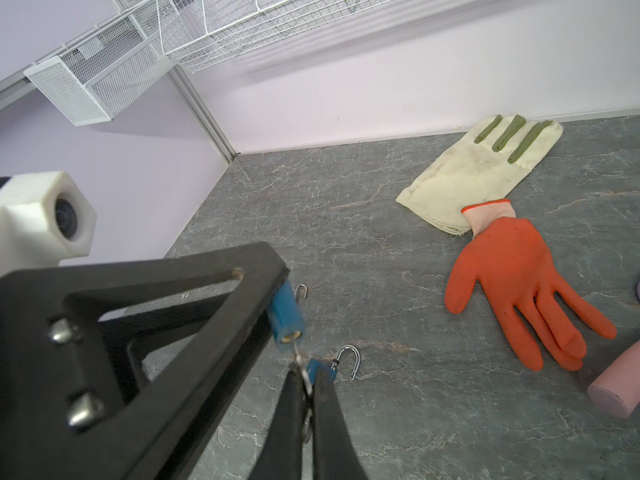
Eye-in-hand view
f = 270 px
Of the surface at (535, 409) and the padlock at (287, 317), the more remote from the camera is the surface at (535, 409).
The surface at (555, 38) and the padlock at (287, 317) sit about 22.8 in from each other.
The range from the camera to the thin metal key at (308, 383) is 3.4 in.
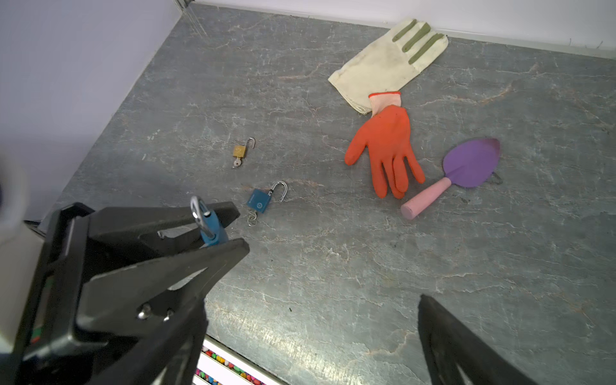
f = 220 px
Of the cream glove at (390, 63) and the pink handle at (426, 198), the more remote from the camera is the cream glove.
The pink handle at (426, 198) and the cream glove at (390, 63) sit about 11.6 in from each other.
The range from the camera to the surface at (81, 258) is 4.7 in.
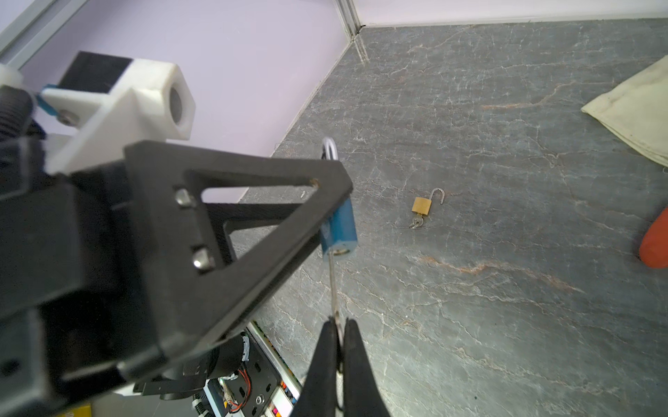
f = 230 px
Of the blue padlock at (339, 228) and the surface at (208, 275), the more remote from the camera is the blue padlock at (339, 228).
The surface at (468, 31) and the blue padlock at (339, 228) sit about 23.1 in from each other.
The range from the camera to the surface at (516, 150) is 13.8 in.
